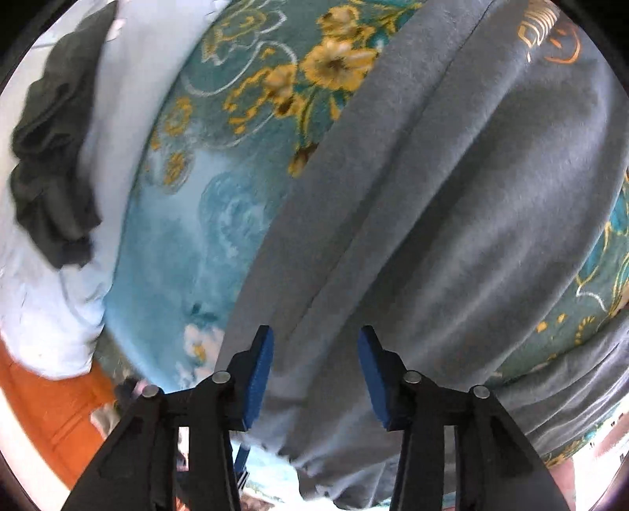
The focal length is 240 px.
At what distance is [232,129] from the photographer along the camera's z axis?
148mm

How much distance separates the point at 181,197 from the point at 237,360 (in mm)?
165

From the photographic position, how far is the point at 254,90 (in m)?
0.131

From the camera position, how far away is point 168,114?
0.524 ft

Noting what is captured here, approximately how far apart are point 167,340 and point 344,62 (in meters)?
0.373

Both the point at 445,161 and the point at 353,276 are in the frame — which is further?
the point at 353,276

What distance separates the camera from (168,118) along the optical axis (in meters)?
0.161

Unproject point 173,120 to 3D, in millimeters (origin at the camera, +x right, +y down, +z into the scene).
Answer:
(-127, -134, 160)

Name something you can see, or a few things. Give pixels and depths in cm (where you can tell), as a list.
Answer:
- trousers [432,219]: 12.8 cm
- pale pillow [47,307]

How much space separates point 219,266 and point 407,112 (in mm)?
184

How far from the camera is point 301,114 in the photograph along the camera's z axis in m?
0.130

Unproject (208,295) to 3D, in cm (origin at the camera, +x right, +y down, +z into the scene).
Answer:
(-10.2, 2.5, 21.8)

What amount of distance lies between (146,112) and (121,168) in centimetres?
6.9

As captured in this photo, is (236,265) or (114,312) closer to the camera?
(236,265)

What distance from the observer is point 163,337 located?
29.3 centimetres

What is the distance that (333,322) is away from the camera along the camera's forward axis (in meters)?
0.176

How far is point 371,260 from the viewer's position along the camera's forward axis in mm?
151

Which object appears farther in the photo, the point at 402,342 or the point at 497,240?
the point at 402,342
